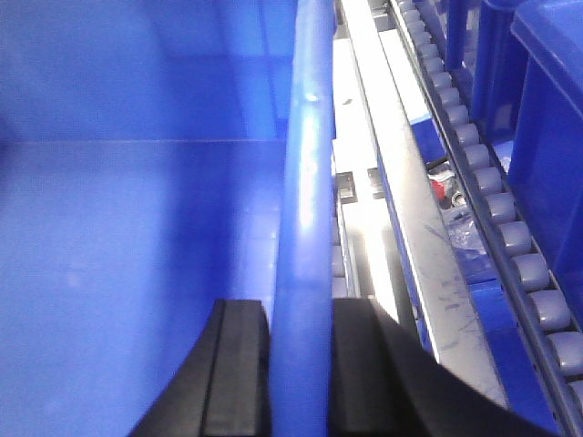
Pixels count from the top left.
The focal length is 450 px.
Operator: Give me the depth of the roller track @ <496, 219>.
Robot: around 422mm
Operator: Estimate how far from the lens the blue bin @ <110, 227> is.
Robot: around 320mm
Operator: Camera-to-surface at <407, 335> range?
Robot: around 91mm
Operator: Compute the depth difference, the surface at <255, 177> minus the surface at <408, 400>.
Robot: around 261mm
